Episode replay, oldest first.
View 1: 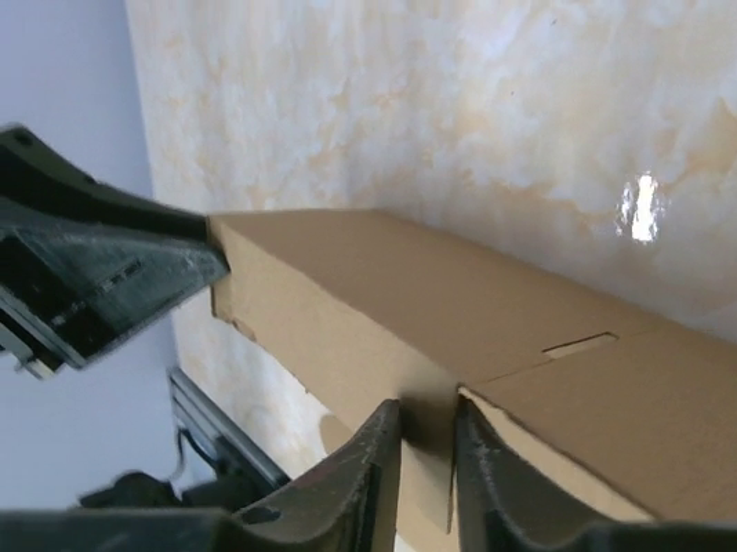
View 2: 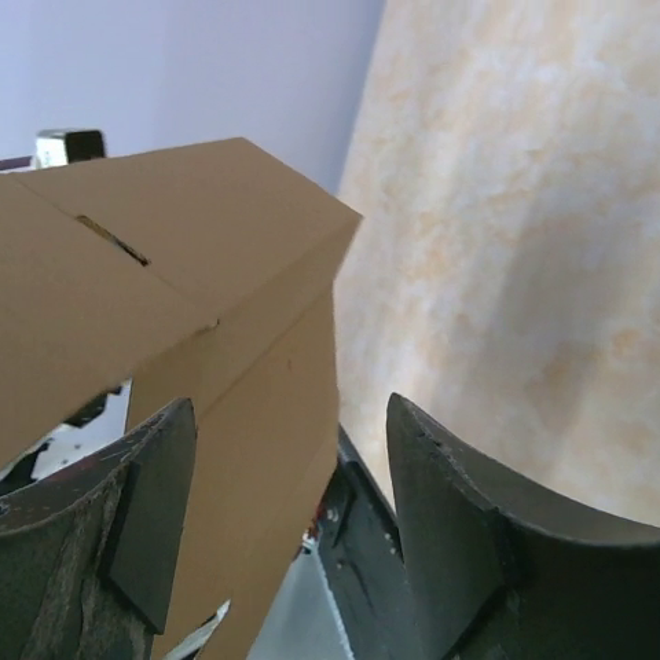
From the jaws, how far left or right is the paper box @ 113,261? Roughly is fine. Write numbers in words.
fifty-seven millimetres left
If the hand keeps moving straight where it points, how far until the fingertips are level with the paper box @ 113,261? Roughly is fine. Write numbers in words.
forty-seven millimetres
